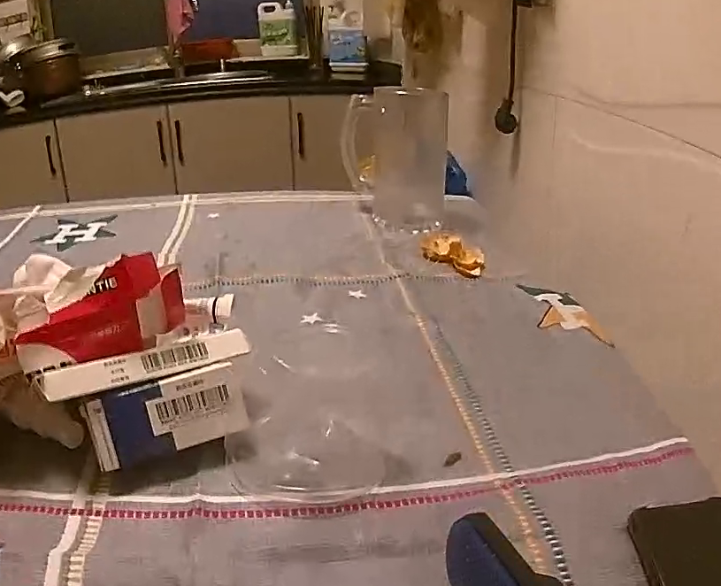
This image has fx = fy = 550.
The depth at the surface at (322, 249) is 526 millimeters.
Taking depth into account, the surface at (456, 214) and the surface at (223, 514) are 500 millimeters apart.
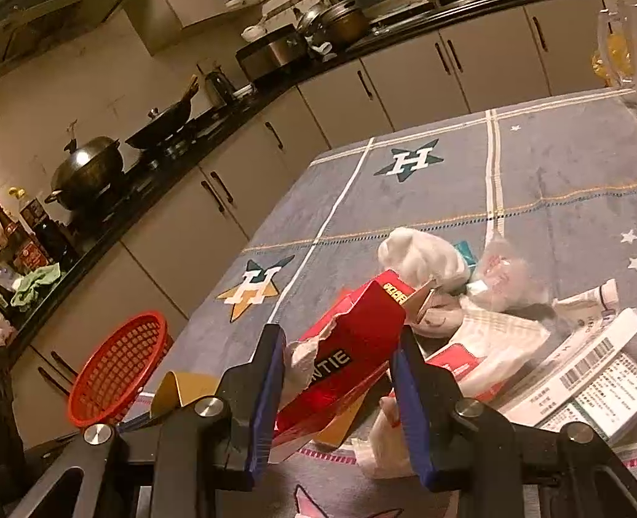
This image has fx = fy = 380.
The depth at the surface at (59, 278) is 824 millimeters.
Taking depth into account, the surface at (586, 211) and the surface at (59, 278) are 1078 millimeters apart.
